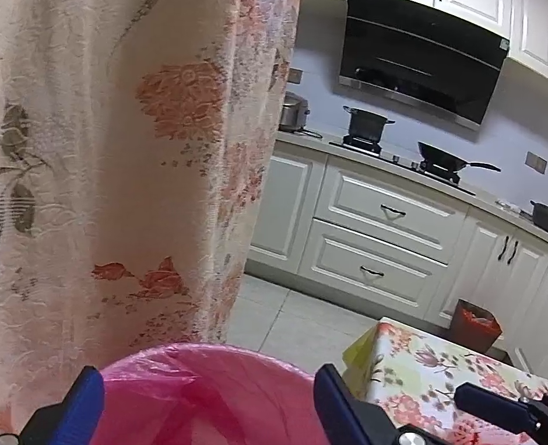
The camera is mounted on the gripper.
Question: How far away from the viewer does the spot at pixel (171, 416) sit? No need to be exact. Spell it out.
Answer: thirty centimetres

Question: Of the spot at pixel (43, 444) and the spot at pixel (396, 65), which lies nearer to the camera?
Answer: the spot at pixel (43, 444)

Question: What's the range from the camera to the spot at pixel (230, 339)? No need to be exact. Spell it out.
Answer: one hundred forty centimetres

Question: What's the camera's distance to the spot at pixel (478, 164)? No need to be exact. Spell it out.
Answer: one hundred sixty-six centimetres

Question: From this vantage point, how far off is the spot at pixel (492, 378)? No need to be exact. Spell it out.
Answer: forty-nine centimetres

